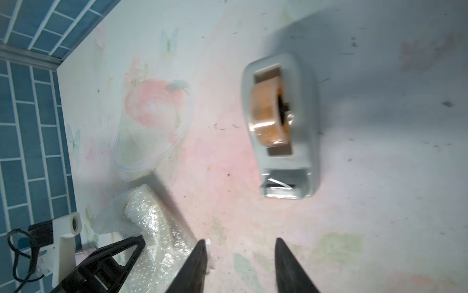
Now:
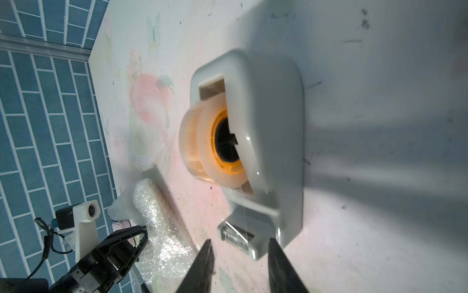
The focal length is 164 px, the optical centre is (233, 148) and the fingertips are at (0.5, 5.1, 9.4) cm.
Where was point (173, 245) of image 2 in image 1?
[178, 247]
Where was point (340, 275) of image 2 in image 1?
[350, 213]
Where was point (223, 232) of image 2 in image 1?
[266, 189]
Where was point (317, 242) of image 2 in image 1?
[331, 192]
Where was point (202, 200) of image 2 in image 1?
[216, 190]
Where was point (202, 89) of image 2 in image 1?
[255, 76]
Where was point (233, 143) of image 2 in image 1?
[285, 112]
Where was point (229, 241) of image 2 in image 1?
[272, 195]
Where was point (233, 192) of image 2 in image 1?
[270, 159]
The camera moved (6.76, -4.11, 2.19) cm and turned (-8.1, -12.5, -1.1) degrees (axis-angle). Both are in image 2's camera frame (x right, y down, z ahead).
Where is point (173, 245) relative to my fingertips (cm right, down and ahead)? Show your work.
Match in image 1: (178, 247)
Lens distortion: small
With the camera's turn undone = (178, 247) rotated by (8.1, 12.5, 1.1) degrees = (217, 213)
Parallax in x = 217 - 173 = 44 px
Pixels from centre = 217 - 233 = -16 px
Depth = (focal length · move right - pixels from centre · move ahead) / parallax = (164 · 6.76 - (-16) · 2.19) / 44 = (1108.64 - (-35.04)) / 44 = 1143.68 / 44 = 26.0 cm
Right of the camera ≈ -9.5 cm
Down from the camera ≈ 14.3 cm
From the fingertips = (right, down, depth) - fingertips = (-9.5, 14.3, 26.0) - (0.5, 5.1, 9.4) = (-10.0, 9.2, 16.6) cm
Between the fingers? no
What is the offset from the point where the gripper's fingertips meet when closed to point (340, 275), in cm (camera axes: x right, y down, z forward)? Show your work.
Match in image 1: (350, 213)
Lens distortion: small
With the camera's turn undone = (350, 213) rotated by (8.1, 12.5, 1.1) degrees = (405, 201)
Parallax in y = 201 - 275 = -74 px
Pixels from centre = 201 - 148 = 53 px
Depth = (focal length · move down - pixels from centre · move ahead) / parallax = (164 · (-4.11) - 53 · 2.19) / (-74) = (-674.04 - 116.07) / (-74) = -790.11 / (-74) = 10.7 cm
Right of the camera ≈ 7.0 cm
Down from the camera ≈ 7.7 cm
From the fingertips = (right, down, depth) - fingertips = (7.0, 7.7, 10.7) - (0.5, 5.1, 9.4) = (6.5, 2.6, 1.3) cm
Between the fingers? no
